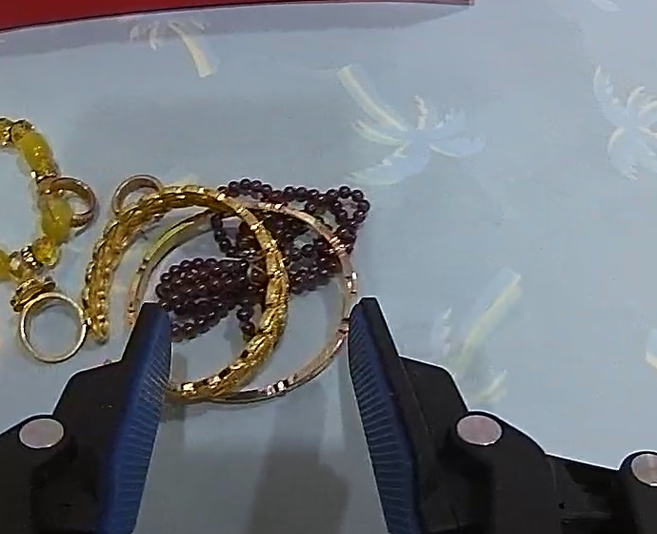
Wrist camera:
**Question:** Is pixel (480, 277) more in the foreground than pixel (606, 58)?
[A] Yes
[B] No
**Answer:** [A] Yes

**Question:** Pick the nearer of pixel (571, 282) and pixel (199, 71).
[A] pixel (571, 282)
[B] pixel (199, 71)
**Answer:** [A] pixel (571, 282)

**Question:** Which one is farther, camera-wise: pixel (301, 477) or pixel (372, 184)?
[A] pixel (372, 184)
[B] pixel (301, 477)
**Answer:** [A] pixel (372, 184)

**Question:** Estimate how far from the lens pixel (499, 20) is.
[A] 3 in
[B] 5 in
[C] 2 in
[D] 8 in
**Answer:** [D] 8 in

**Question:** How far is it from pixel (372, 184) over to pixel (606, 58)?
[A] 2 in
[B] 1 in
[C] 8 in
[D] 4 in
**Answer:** [D] 4 in

